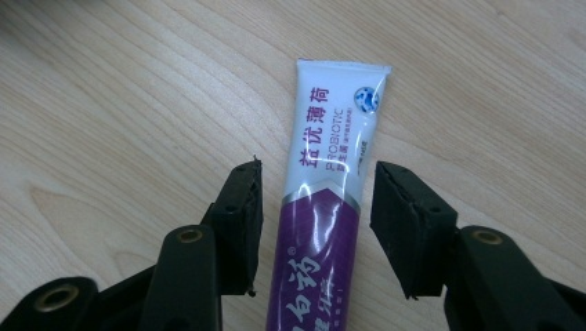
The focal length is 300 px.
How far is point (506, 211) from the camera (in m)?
0.143
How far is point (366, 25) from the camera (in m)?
0.160
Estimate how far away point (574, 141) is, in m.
0.146
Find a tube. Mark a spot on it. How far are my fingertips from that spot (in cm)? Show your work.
Where the fingertips would meet: at (316, 182), depth ≈ 11.2 cm
Tube: at (340, 86), depth ≈ 14.1 cm
Ahead = object depth - fingertip depth = 14.1 - 11.2 = 2.9 cm
Right of the fingertips ≈ 1.4 cm
Down from the fingertips ≈ -4.4 cm
Distance = √(ahead² + right² + down²) = √(2.9² + 1.4² + (-4.4)²) = 5.5 cm
